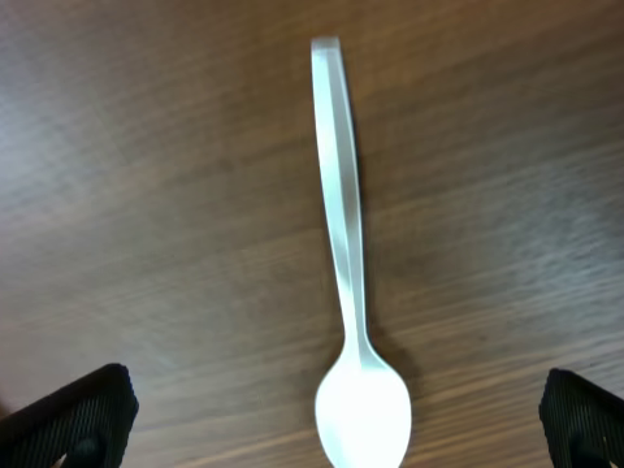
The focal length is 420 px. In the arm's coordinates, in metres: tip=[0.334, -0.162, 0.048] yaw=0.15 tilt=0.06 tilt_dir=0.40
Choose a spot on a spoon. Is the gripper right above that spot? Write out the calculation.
Spoon: pixel (362, 401)
Spot straight below the gripper: (327, 264)
Offset right in the picture ≈ 0.014 m
Offset up in the picture ≈ -0.058 m
Picture right, in the arm's axes = (cos(yaw), sin(yaw)) = (cos(0.15), sin(0.15)) = (0.989, 0.149)
Picture up, in the arm's axes = (-sin(yaw), cos(yaw)) = (-0.149, 0.989)
Move = offset right * picture right + offset up * picture up = 0.014 * (0.989, 0.149) + (-0.058) * (-0.149, 0.989) = (0.022, -0.055) m
New position = tip + move = (0.334, -0.162) + (0.022, -0.055) = (0.356, -0.217) m
Distance to move = sqrt(0.022^2 + (-0.055)^2) = 0.059 m
Lined up (within 0.02 m)? 0.059 >= 0.02, so no
